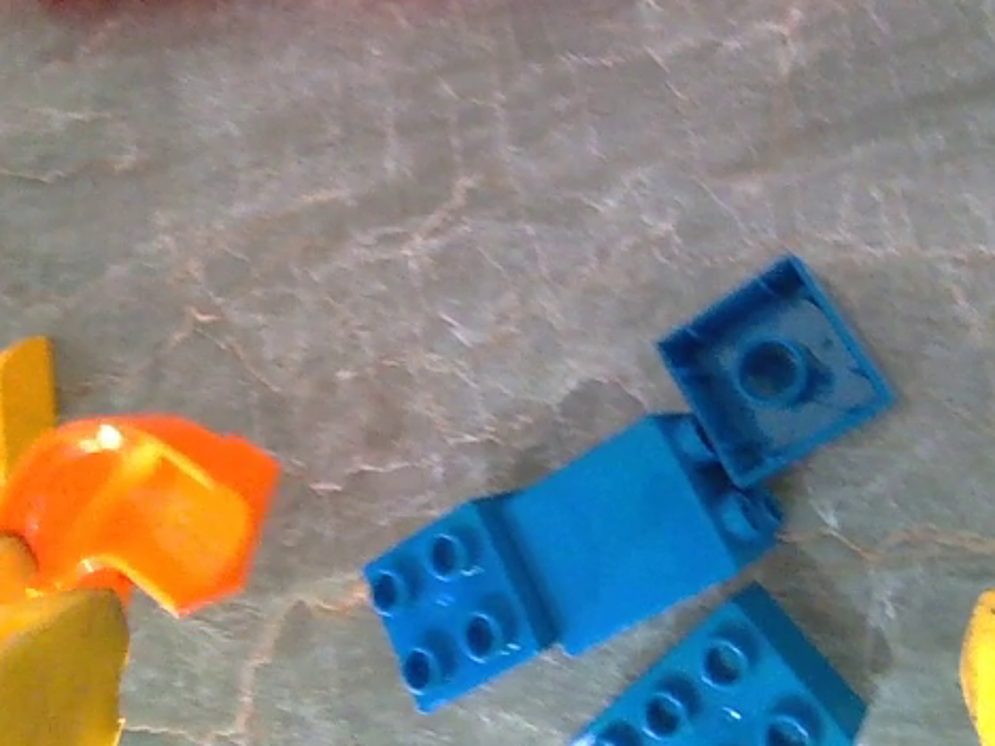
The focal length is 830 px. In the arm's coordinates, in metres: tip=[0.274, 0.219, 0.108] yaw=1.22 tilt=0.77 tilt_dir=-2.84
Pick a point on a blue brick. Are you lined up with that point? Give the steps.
Blue brick: at (740, 717)
Going straight down, the gripper lands at: (720, 558)
Gap right in the image ≈ -0.001 m
Gap up in the image ≈ -0.030 m
Image right, in the arm's axes = (cos(yaw), sin(yaw)) = (cos(1.22), sin(1.22)) = (0.344, 0.939)
Image up, in the arm's axes = (-sin(yaw), cos(yaw)) = (-0.939, 0.344)
Move = gap right × image right + gap up × image up = -0.001 × (0.344, 0.939) + (-0.030) × (-0.939, 0.344) = (0.028, -0.011) m
New position = tip + move = (0.274, 0.219) + (0.028, -0.011) = (0.302, 0.208) m
Length of the move = √(0.028² + (-0.011)²) = 0.030 m
Lined up (within 0.02 m)? 0.030 ≥ 0.02, so no
